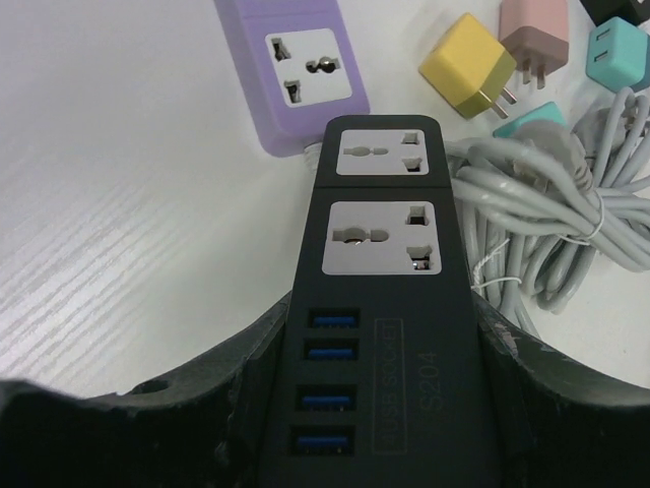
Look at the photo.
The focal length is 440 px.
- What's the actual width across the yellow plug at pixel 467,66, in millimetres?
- about 47 millimetres
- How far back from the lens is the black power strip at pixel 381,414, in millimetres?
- about 99 millimetres
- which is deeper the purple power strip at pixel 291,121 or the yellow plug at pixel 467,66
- the yellow plug
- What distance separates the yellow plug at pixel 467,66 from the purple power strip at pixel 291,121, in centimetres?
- about 11.5 centimetres
